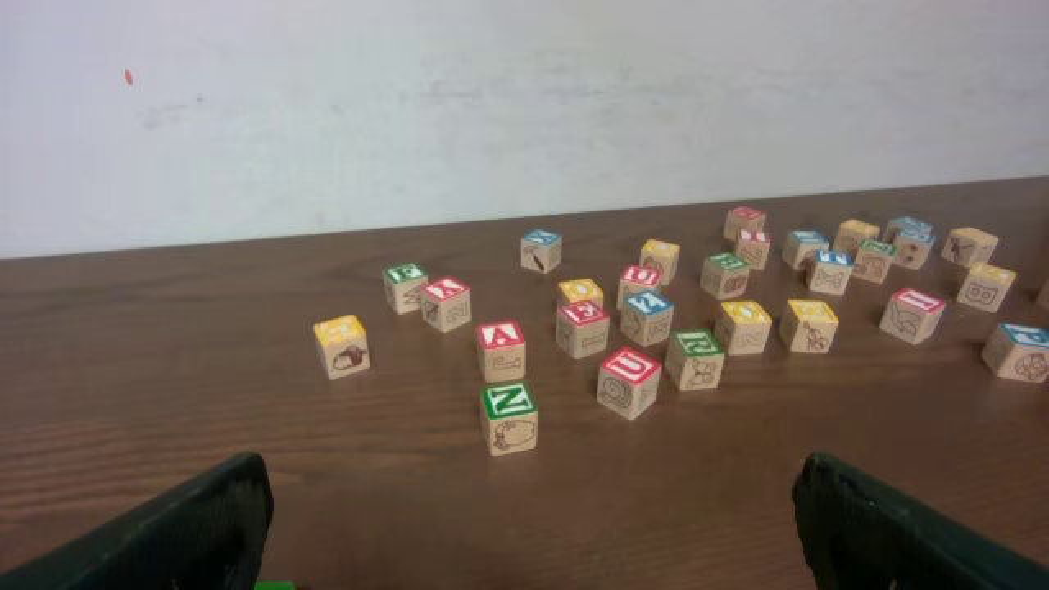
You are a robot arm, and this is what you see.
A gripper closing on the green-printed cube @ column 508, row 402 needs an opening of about 1.2 in.
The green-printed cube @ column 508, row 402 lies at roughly 12.4 in from the camera.
